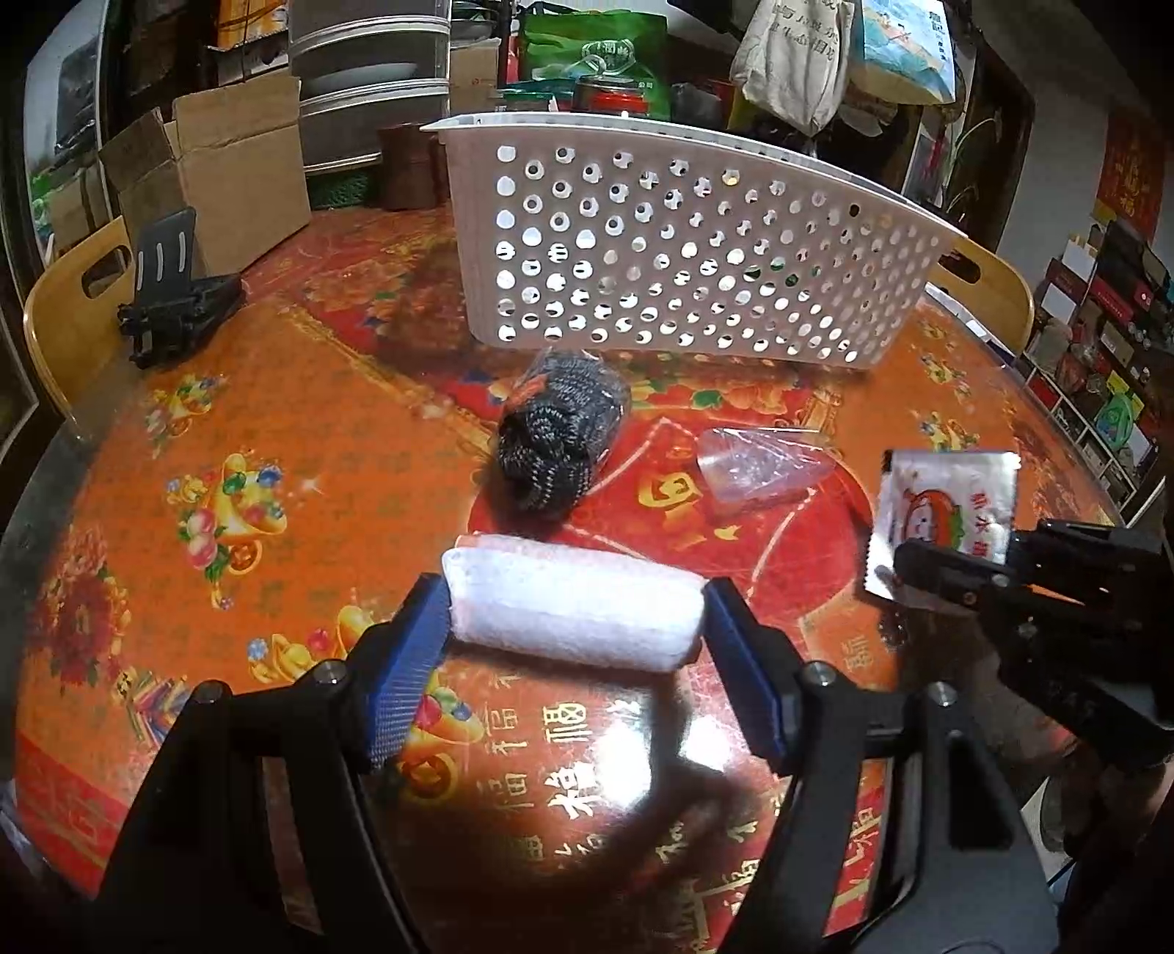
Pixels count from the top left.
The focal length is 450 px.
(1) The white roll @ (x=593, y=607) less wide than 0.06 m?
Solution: yes
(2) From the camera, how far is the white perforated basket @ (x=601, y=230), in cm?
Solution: Estimated at 16.9 cm.
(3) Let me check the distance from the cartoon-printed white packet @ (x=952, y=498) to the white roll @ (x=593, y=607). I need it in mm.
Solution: That's roughly 144 mm.
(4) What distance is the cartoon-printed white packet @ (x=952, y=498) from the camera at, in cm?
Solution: Estimated at 12.8 cm.
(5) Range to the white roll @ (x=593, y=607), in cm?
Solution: Somewhere near 10.5 cm.
